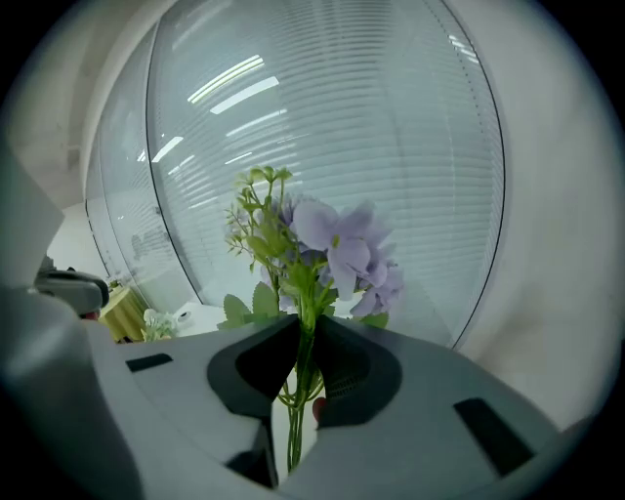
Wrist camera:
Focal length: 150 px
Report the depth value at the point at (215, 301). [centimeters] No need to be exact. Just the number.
55

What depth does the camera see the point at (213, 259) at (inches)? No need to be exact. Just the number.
18

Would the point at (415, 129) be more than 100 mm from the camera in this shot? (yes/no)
Yes

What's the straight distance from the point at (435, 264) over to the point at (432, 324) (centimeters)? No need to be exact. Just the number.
24

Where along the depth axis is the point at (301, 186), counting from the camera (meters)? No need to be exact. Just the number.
0.31

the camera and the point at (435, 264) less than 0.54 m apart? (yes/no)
Yes

